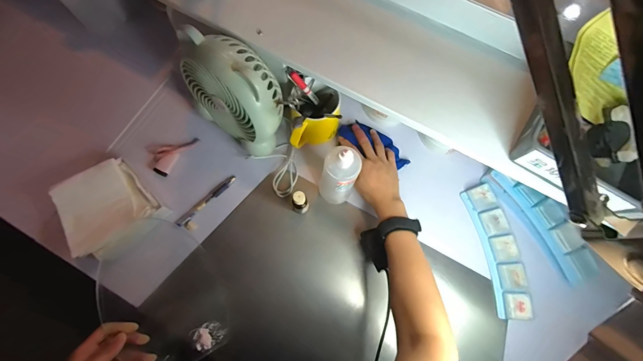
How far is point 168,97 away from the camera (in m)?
0.629

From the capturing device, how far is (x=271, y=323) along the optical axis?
0.497 meters

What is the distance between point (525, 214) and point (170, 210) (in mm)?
640

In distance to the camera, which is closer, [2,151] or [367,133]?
[367,133]

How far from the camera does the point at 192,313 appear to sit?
0.460m

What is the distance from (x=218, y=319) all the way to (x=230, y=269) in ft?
0.253

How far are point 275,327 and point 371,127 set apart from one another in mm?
397

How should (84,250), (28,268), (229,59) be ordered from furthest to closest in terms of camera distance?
1. (28,268)
2. (84,250)
3. (229,59)

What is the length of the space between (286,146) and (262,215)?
14.1 centimetres

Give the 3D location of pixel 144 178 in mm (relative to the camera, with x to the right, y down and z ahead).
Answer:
(-320, -4, 547)

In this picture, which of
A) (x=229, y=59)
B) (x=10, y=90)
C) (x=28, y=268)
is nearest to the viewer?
(x=229, y=59)

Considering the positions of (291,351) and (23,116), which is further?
(23,116)

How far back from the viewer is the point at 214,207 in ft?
1.817

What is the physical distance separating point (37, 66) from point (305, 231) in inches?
31.41

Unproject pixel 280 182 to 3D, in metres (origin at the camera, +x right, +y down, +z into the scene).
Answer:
(-0.076, 0.005, 0.553)

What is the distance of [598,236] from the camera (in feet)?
0.488

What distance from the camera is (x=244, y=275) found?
1.659ft

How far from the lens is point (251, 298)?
50.0cm

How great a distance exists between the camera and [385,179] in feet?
1.667

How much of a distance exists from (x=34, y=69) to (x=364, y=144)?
84.0 cm

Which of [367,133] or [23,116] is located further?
[23,116]

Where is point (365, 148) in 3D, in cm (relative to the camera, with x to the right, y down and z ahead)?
(7.9, -5.7, 54.1)

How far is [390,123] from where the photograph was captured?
0.591 meters
